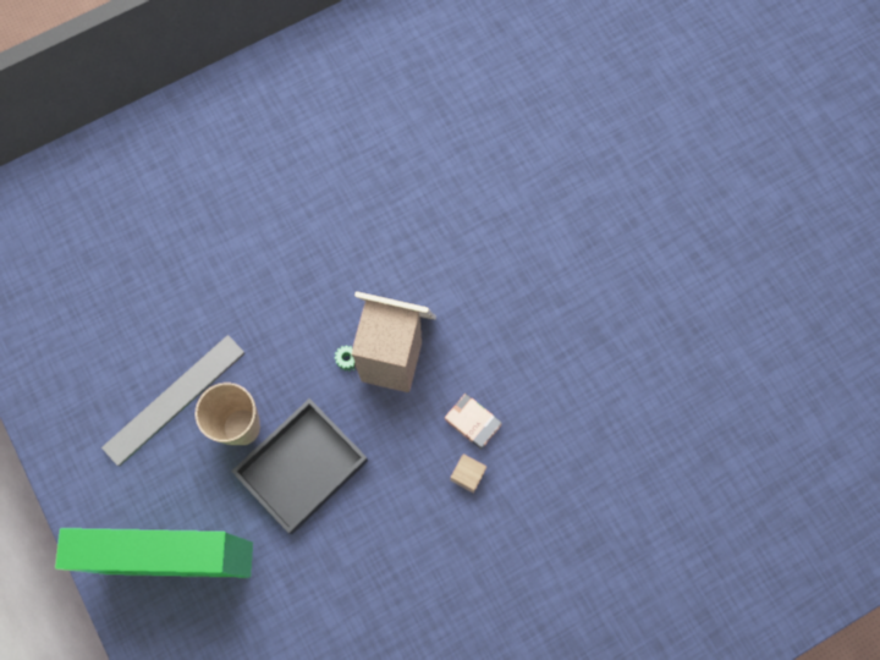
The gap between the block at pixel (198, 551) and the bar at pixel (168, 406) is 7.9 centimeters.
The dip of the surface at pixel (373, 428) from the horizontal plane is 0 degrees.
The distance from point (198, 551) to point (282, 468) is 18.2 centimeters.
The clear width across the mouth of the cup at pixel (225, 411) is 5.8 centimeters.
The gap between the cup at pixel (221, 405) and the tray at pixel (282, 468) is 1.0 centimeters.
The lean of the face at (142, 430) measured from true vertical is 89 degrees.
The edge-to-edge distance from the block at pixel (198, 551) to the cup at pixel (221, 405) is 9.5 centimeters.
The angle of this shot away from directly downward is 16 degrees.
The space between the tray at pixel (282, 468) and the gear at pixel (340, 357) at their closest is 5.0 centimeters.
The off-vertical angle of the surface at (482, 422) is 90 degrees.
